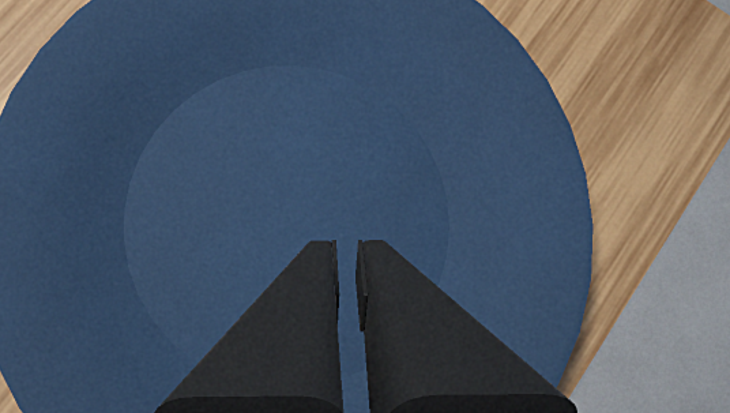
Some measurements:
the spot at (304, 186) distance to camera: 250 millimeters
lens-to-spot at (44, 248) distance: 223 millimeters
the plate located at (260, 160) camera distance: 249 millimeters
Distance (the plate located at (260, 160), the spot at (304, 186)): 20 millimeters
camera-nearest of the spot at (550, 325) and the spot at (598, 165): The spot at (550, 325)
